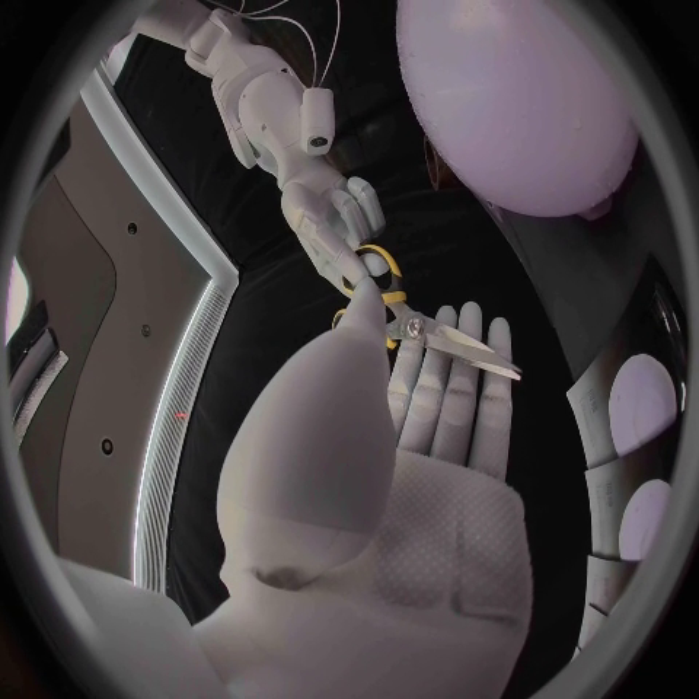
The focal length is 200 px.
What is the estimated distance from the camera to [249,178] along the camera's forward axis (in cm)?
98.1

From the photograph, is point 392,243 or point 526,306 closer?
point 526,306

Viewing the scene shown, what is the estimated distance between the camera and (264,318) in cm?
109.6

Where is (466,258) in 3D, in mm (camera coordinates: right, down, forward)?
(447, -286, 659)

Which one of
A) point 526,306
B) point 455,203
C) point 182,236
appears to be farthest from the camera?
point 182,236

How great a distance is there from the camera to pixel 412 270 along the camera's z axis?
0.749 m

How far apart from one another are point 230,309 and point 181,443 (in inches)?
35.31

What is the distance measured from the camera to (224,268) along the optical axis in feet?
4.641

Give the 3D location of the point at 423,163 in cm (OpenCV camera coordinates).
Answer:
(39.9, -83.5, 87.5)

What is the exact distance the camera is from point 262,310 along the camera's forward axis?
1.140 metres

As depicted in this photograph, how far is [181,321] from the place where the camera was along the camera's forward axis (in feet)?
3.561

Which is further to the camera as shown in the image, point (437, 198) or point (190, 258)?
point (190, 258)

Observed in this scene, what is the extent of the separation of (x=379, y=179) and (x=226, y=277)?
133.9 centimetres

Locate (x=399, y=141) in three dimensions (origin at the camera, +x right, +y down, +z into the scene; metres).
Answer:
(0.259, -0.898, 0.819)

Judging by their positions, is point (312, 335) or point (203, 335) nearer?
point (312, 335)

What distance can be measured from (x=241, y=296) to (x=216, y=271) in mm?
291

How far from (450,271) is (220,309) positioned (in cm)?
162.1

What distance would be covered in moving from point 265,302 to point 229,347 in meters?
0.359

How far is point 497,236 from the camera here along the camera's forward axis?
2.077ft

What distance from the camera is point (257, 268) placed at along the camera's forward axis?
1.465 m

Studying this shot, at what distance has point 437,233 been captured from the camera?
76.5 cm

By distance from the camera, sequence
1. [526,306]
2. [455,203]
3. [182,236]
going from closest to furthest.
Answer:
[526,306] < [455,203] < [182,236]

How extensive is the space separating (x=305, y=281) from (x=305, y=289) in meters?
0.051
